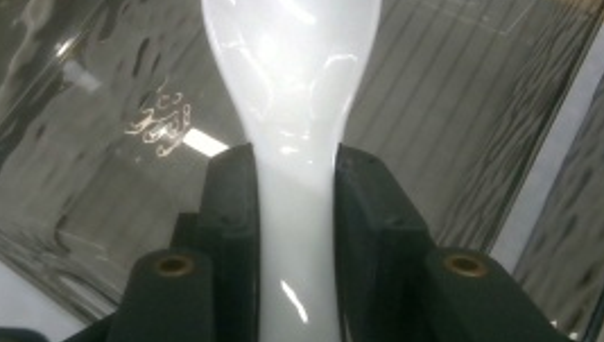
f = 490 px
**How much depth separates the spot at [408, 293] from the spot at [589, 96], in inches? Just the number.**
6.9

**distance from camera to the spot at [510, 107], in inches? Just the number.**
9.3

**Is the spot at [304, 37] at a shallower depth than the spot at [80, 236]?**
yes

**What depth would a depth sensor at the camera report for the spot at [557, 71], in inches? Just the number.**
7.2

**Please report the distance between the lens and the spot at [593, 236]. (in inches) Just the number.**
6.8

**Estimate the distance that separates the spot at [510, 107] and the spot at [593, 236]. (in inches) Just the number.**
3.2

